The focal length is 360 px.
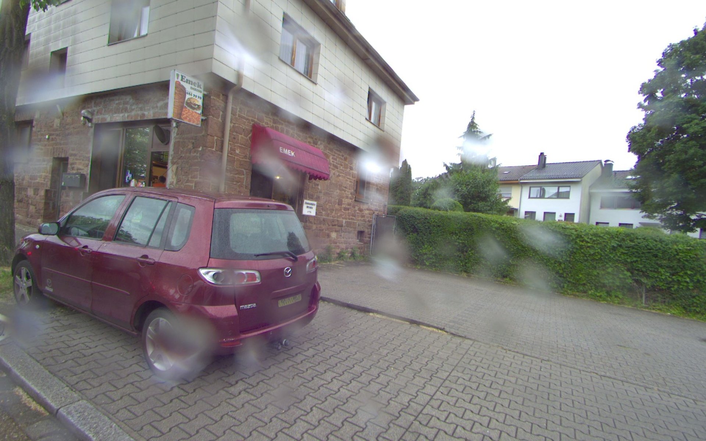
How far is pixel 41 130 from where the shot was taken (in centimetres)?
1102

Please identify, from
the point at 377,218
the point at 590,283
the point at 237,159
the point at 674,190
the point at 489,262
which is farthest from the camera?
the point at 674,190

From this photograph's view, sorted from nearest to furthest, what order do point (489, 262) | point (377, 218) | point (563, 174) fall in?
point (489, 262) → point (377, 218) → point (563, 174)

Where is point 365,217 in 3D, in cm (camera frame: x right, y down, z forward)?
(42, -46, 1391)

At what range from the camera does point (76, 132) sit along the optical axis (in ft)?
32.8

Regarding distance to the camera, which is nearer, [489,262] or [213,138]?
[213,138]

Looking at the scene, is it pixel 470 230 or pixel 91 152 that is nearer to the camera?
pixel 91 152

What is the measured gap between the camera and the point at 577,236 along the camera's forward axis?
35.6 ft

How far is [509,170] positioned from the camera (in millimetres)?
46068

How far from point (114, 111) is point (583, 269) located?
13428 millimetres

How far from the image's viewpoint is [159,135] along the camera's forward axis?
8460 mm

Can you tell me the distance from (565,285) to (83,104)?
14.6 m

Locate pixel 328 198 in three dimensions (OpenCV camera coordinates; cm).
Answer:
(-85, -98, 1158)

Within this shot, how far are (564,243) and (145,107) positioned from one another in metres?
12.0

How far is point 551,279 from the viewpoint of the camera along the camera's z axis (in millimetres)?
11056

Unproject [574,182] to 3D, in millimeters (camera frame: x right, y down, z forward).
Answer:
(22362, -4727, 36831)

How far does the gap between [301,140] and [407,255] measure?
5.68 m

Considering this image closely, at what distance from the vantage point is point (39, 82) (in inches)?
421

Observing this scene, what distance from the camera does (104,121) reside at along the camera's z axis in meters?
9.36

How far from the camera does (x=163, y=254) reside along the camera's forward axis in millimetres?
3681

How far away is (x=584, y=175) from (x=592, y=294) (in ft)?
103

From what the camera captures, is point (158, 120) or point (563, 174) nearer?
point (158, 120)

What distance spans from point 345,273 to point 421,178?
4998cm
